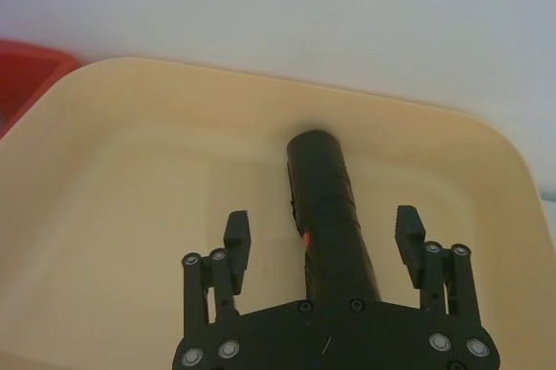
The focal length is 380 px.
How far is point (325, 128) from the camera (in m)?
0.326
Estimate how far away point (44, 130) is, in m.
0.264
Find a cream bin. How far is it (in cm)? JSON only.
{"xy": [125, 160], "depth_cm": 32.5}
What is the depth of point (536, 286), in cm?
23.8
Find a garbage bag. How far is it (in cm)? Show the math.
Position in the image: (328, 208)
Endpoints: (295, 223), (356, 213)
Apparent size = sqrt((356 - 295)^2 + (223 - 213)^2) = 62 px
Actual size ≈ 4.4 cm
Distance from the camera = focal length * actual size / apparent size = 380 * 4.4 / 62 = 27.0 cm
